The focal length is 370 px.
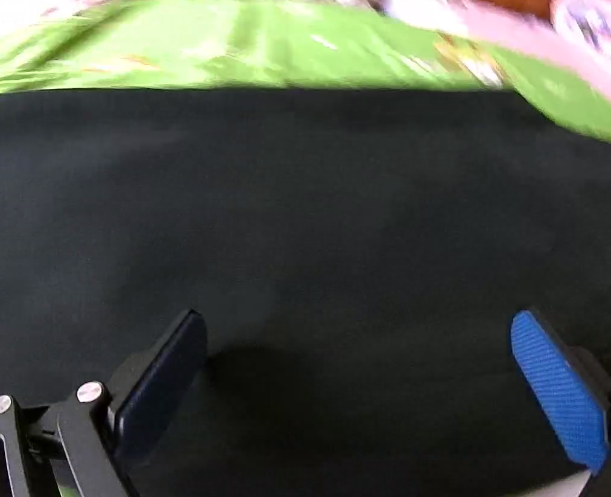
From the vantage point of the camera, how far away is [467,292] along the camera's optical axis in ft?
0.56

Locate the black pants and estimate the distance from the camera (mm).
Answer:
[302,247], 175 mm

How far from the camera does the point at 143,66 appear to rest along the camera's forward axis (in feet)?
0.89

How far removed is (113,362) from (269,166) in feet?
0.43

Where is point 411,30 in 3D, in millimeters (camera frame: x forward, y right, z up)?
(430, 137, 296)

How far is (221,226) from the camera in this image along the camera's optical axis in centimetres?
17.6

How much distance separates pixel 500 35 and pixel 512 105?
3.021ft

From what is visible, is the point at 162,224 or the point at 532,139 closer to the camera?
the point at 162,224

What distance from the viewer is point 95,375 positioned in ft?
0.41

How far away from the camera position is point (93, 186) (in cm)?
17.7

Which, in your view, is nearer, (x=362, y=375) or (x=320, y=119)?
(x=362, y=375)

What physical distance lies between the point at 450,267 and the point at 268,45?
10.76 inches

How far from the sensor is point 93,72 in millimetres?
262

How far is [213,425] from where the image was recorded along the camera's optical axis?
121 mm

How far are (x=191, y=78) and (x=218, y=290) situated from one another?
0.623 feet

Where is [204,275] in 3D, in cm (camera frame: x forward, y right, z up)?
(15.9, -4.4, -1.2)

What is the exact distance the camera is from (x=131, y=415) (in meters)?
0.07

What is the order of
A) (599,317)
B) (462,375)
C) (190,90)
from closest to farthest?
1. (462,375)
2. (599,317)
3. (190,90)
